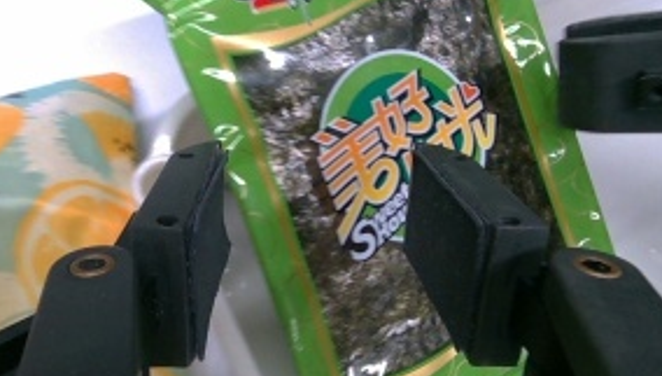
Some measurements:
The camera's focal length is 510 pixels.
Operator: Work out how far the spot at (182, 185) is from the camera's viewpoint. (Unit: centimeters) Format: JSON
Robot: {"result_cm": 8.2}
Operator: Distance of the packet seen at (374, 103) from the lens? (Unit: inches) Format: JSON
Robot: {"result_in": 5.2}
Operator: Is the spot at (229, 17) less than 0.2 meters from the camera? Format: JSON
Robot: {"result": true}
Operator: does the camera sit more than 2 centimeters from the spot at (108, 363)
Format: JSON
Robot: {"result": true}
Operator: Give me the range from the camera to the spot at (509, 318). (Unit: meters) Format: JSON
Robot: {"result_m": 0.081}
